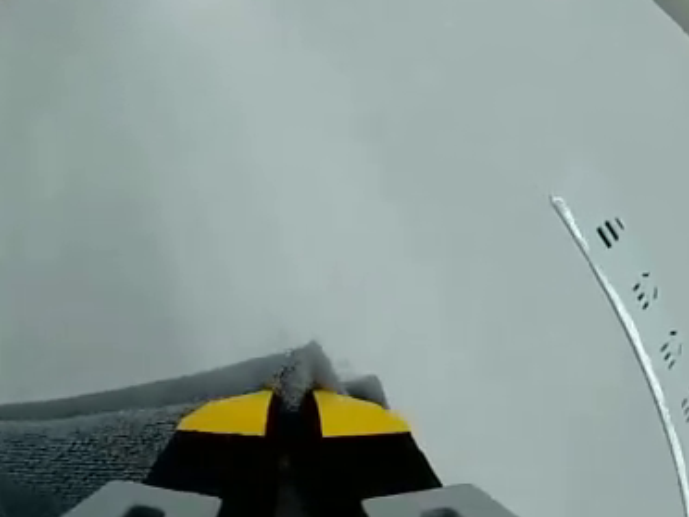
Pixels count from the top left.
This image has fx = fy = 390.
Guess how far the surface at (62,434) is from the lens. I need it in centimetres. 10.7
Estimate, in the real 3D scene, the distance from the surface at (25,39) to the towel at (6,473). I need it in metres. 0.314
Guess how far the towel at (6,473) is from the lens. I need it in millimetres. 94
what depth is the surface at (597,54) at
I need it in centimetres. 26.8
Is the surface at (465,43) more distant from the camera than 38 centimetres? no
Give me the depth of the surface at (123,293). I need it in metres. 0.143
